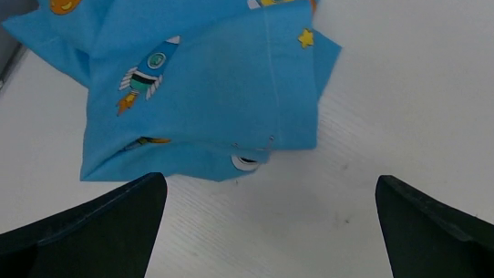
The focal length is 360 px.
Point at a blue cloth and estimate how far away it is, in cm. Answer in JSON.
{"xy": [200, 58], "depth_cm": 21.9}
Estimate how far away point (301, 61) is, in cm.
23.9
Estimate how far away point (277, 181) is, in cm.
29.1
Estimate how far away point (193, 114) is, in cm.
21.8
